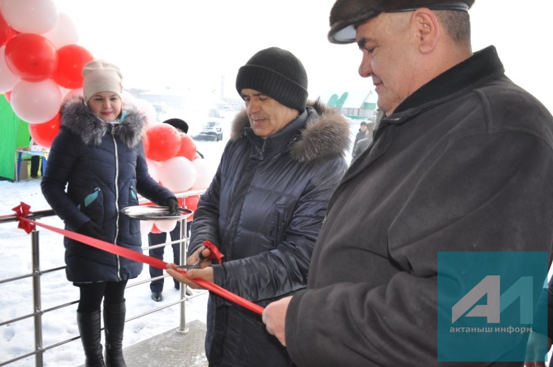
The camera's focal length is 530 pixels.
The physical width of the white balloon seen at x=36, y=100 comes out to 1 foot.
